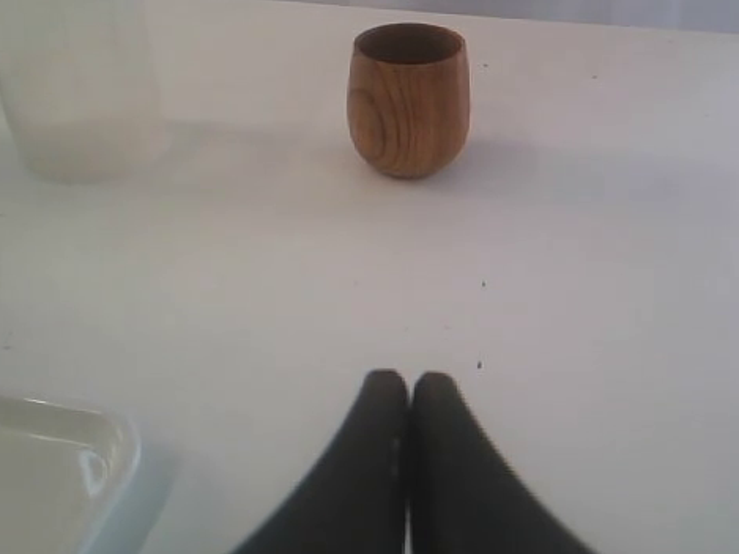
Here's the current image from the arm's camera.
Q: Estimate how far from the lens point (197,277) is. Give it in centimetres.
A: About 43.6 centimetres from the camera.
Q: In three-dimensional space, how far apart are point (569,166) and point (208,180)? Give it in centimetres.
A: approx 24.2 centimetres
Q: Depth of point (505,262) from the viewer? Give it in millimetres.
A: The depth is 437 millimetres.
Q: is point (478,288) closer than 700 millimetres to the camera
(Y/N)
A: Y
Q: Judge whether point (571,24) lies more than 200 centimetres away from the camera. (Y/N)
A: N
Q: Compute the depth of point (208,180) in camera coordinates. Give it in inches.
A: Close to 20.4 inches.
